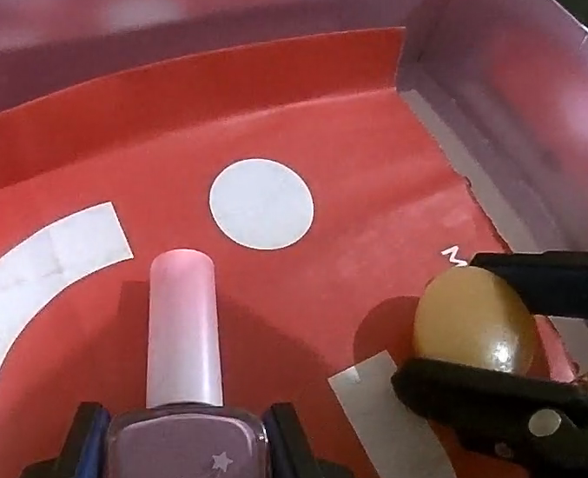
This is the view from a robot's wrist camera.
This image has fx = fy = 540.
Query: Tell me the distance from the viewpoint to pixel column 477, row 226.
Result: about 18.1cm
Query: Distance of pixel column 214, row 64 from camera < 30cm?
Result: yes
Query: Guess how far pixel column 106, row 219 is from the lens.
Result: about 14.5cm
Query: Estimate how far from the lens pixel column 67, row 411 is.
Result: about 11.6cm
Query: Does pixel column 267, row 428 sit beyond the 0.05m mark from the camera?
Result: yes
